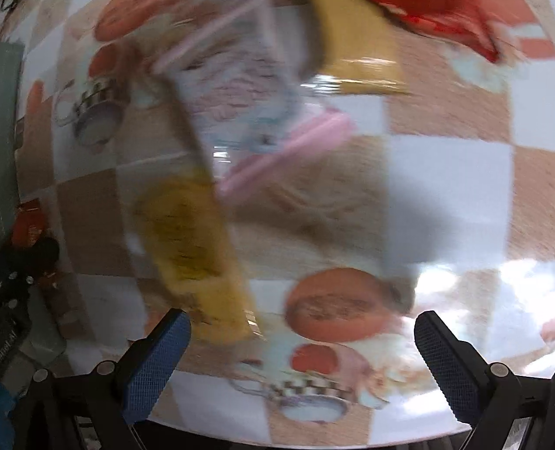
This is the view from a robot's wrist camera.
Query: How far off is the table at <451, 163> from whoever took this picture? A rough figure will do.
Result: 88 mm
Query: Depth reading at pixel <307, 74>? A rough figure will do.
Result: 84 mm
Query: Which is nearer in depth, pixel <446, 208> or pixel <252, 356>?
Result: pixel <446, 208>
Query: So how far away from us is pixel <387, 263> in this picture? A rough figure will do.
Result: 103 mm
